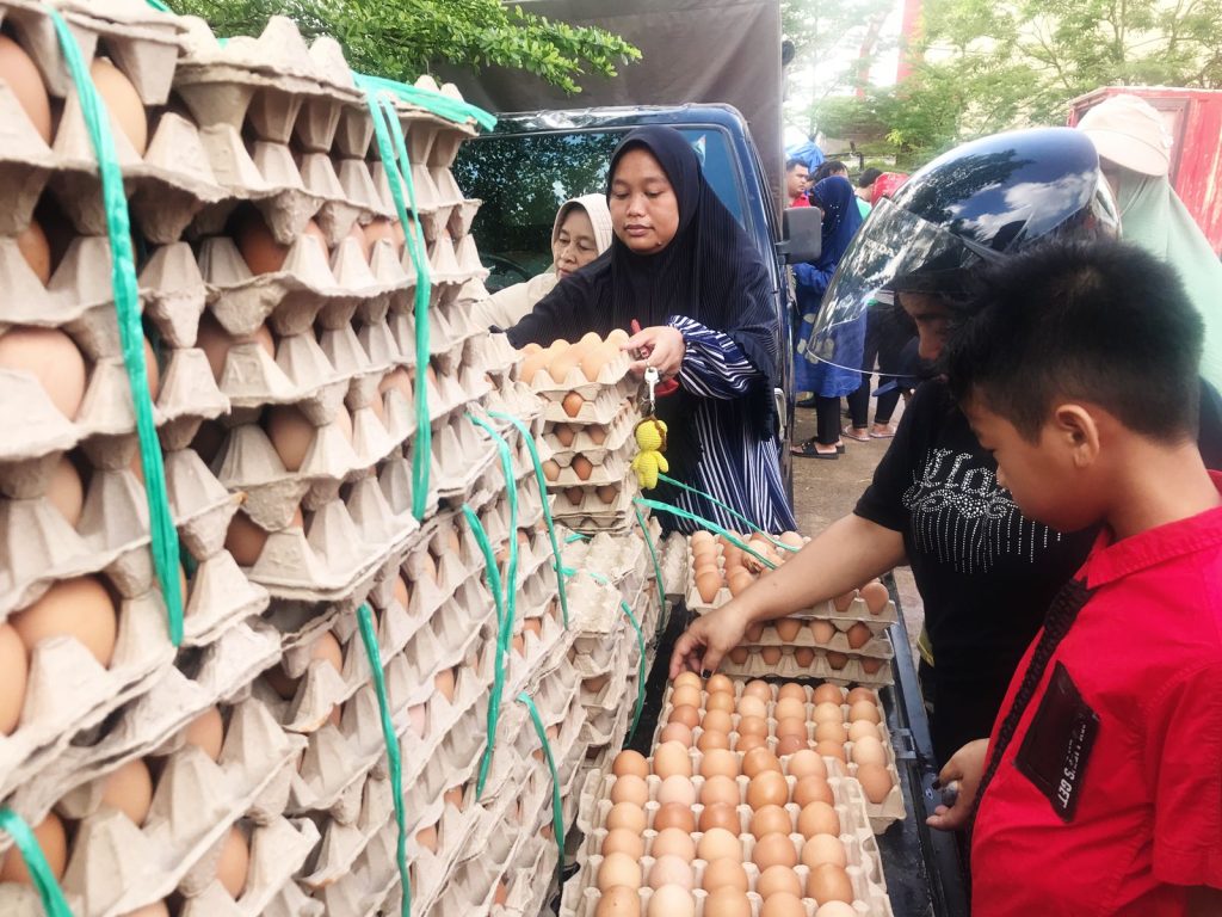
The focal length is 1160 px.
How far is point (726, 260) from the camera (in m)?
2.193
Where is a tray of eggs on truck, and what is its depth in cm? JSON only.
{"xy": [797, 634], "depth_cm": 169.3}
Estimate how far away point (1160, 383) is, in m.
1.112
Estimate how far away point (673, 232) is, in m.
2.177
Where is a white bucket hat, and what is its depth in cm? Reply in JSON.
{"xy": [1129, 135], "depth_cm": 216.1}
